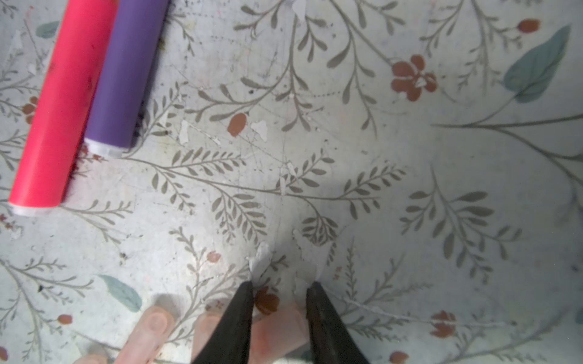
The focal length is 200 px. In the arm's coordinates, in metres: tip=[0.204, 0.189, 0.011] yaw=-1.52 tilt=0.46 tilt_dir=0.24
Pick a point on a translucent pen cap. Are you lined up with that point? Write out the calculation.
Translucent pen cap: pixel (277, 334)
Going straight down, the gripper lands at: (279, 290)
Error right in the picture ≈ 0.000 m
Error up in the picture ≈ -0.020 m
Picture right, in the arm's axes = (cos(yaw), sin(yaw)) = (cos(-1.52), sin(-1.52)) = (0.051, -0.999)
Picture up, in the arm's axes = (-sin(yaw), cos(yaw)) = (0.999, 0.051)
Move = error right · picture right + error up · picture up = 0.000 · (0.051, -0.999) + (-0.020) · (0.999, 0.051) = (-0.020, -0.001) m
New position = tip + move = (0.204, 0.189) + (-0.020, -0.001) = (0.184, 0.188) m
Distance to move = √((-0.020)² + (-0.001)²) = 0.02002 m
Lined up (within 0.02 m)? 0.02002 ≥ 0.02, so no
